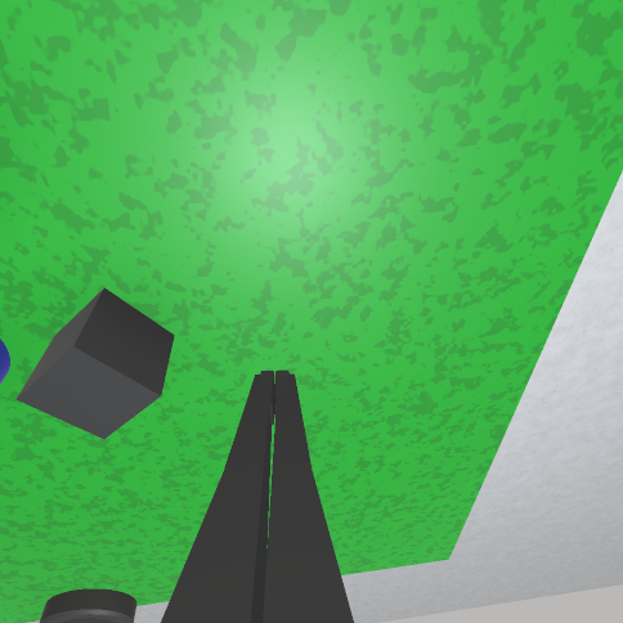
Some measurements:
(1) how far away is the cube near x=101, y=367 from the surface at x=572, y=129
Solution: 22 centimetres
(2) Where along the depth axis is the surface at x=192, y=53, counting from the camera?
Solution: 13 centimetres
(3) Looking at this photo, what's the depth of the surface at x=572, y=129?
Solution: 17 centimetres
